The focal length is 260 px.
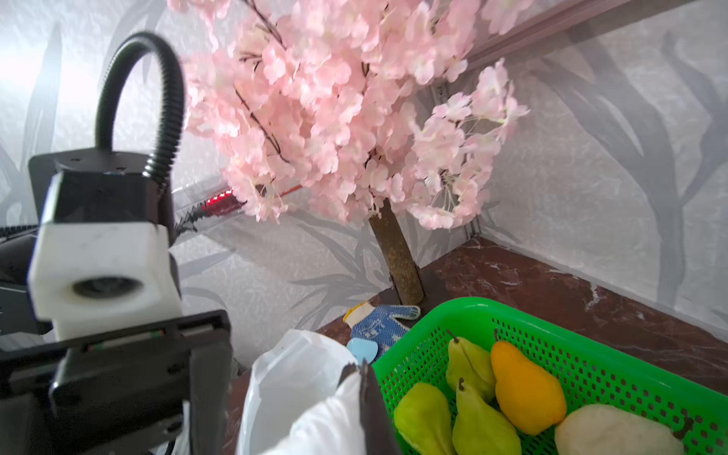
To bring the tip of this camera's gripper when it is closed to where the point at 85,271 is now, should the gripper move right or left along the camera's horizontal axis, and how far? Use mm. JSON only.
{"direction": "left", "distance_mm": 95}

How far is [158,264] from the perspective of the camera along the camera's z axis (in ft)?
0.334

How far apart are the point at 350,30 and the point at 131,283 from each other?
287 millimetres

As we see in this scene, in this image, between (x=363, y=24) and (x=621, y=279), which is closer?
(x=363, y=24)

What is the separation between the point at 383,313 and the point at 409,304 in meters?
0.062

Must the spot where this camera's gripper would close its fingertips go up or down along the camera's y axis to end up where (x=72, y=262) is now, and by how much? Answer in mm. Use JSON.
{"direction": "up", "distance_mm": 40}

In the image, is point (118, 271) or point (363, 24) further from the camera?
point (363, 24)

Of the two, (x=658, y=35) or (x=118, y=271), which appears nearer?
(x=118, y=271)

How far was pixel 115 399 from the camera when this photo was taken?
12.5 centimetres

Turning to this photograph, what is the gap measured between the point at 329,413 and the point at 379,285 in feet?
2.189

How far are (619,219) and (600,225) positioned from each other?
0.030 m

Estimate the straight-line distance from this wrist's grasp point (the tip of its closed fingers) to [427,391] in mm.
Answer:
281

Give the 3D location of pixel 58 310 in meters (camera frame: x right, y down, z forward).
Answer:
(-0.118, 0.030, 0.101)

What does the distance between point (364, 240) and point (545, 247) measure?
40.3cm

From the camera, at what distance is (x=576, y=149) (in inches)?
15.70

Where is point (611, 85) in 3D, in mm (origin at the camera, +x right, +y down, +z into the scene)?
(330, -172, 329)

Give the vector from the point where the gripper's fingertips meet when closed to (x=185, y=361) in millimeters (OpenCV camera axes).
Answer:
(-91, 15, 41)

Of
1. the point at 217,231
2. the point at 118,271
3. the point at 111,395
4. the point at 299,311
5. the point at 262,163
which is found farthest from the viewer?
the point at 299,311

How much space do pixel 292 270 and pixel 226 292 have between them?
6.46 inches

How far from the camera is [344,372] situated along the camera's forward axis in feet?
0.285

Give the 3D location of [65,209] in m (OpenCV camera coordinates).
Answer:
(-0.096, -0.006, 0.085)

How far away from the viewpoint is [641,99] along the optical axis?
0.309 m

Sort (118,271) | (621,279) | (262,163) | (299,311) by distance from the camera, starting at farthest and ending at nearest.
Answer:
(299,311) → (621,279) → (262,163) → (118,271)

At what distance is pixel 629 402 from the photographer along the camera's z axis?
9.48 inches

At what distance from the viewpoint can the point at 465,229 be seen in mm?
728

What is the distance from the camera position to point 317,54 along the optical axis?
292 mm

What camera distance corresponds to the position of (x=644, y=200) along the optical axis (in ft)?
1.144
